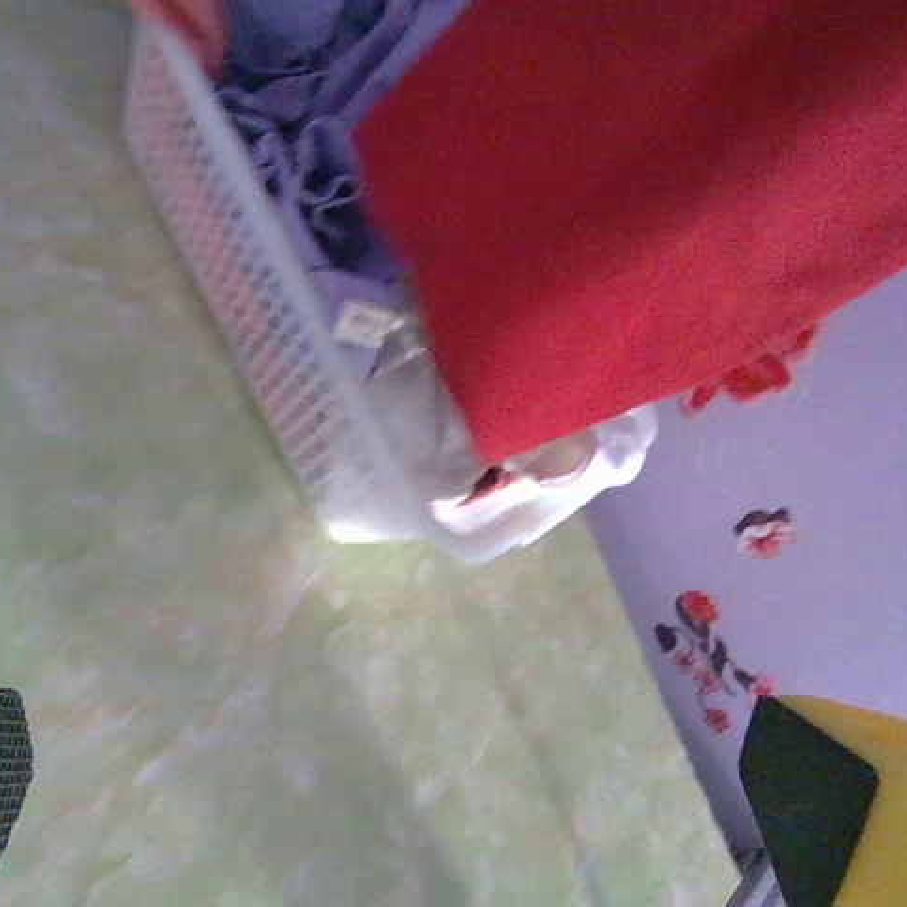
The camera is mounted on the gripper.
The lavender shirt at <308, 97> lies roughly 37 cm from the fingertips.
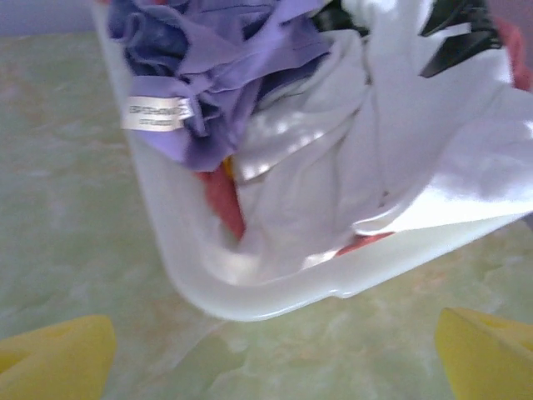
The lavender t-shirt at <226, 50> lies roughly 17 cm from the fingertips.
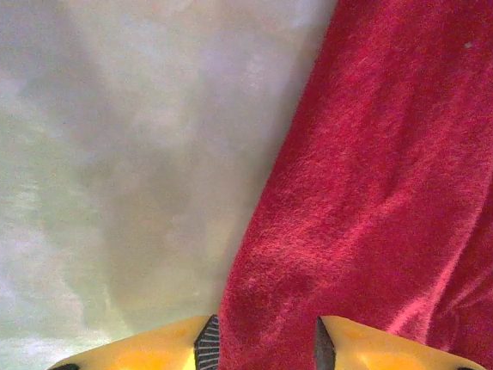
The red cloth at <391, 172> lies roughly 6 cm from the fingertips.
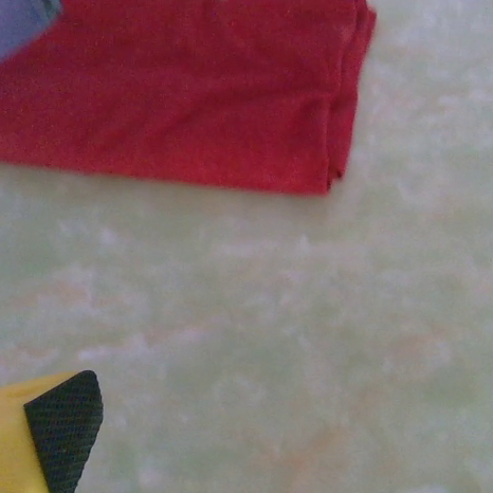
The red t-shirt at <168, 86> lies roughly 24 cm from the fingertips.
